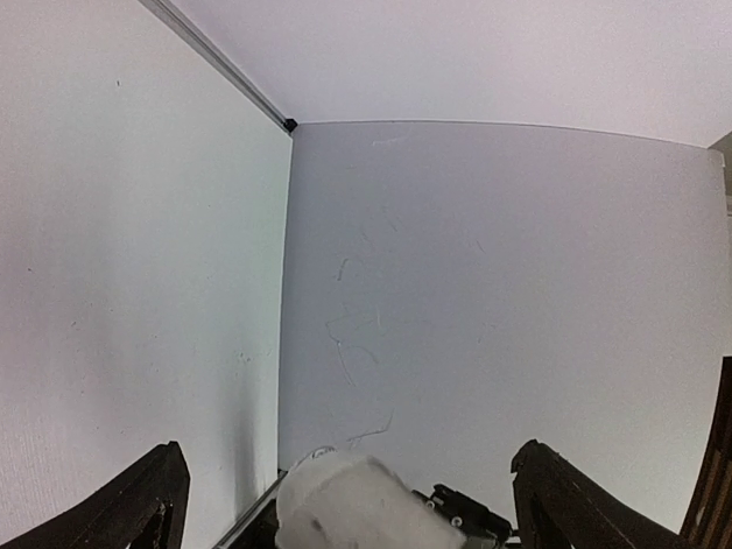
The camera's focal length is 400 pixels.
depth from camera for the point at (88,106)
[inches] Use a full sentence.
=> Along the camera's viewing axis, the point at (88,106) is 10.6in out.
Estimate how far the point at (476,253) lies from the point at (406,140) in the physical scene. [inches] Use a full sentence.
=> The Euclidean distance from the point at (406,140) to the point at (476,253) measures 10.2in.
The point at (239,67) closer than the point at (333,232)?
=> yes
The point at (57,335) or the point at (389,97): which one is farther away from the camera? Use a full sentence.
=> Measured from the camera, the farther of the point at (57,335) and the point at (389,97) is the point at (389,97).
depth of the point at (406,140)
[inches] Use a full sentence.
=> The distance between the lens and the point at (406,140) is 29.6in.
